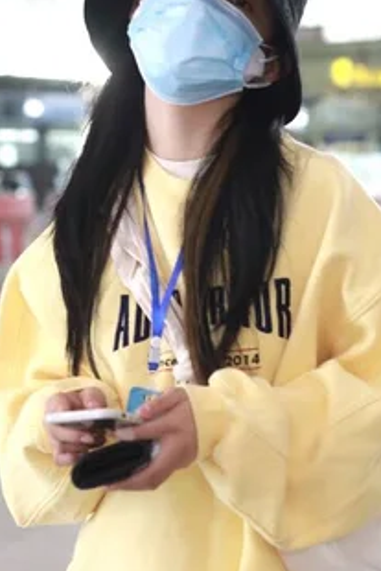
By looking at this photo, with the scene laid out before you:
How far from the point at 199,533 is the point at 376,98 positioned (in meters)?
39.8

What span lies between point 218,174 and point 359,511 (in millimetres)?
472

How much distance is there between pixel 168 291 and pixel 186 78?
0.92ft

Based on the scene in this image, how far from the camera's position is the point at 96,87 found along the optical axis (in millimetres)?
2263

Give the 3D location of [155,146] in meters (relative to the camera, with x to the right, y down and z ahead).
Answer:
(-0.05, -0.19, 2.07)

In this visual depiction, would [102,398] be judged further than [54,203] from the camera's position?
No

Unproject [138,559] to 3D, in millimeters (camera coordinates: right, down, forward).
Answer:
(-66, 352, 1938)

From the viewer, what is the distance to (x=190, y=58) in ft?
6.42

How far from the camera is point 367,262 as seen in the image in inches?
75.7

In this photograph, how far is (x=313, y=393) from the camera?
1866mm

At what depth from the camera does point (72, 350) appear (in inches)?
80.2

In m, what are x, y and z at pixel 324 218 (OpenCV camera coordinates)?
(0.17, -0.09, 1.96)

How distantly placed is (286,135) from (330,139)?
38.4 m

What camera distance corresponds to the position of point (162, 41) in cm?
197

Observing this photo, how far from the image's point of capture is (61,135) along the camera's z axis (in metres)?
26.5

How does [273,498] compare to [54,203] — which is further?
[54,203]

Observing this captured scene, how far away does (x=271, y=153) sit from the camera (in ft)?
6.60

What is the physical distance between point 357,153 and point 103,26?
1506 inches

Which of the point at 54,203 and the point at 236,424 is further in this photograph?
the point at 54,203

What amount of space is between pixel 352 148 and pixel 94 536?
3881cm

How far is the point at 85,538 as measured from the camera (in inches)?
79.9
